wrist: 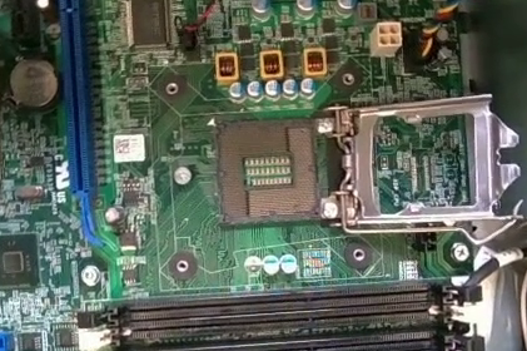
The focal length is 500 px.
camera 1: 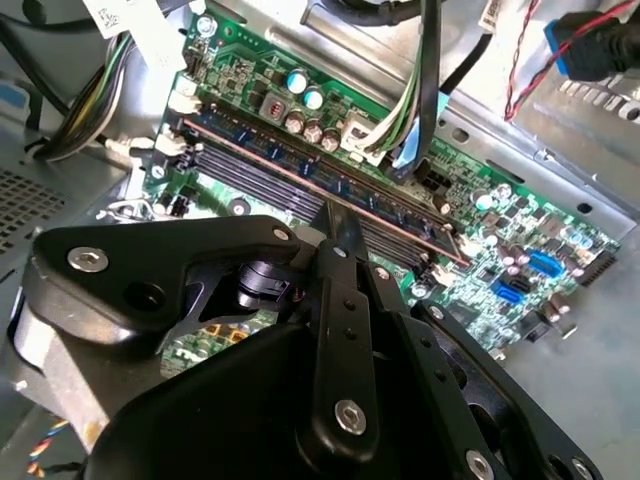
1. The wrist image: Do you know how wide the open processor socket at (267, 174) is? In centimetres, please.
4.0
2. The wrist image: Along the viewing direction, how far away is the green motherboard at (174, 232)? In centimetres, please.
21.0
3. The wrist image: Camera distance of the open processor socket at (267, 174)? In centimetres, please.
21.1
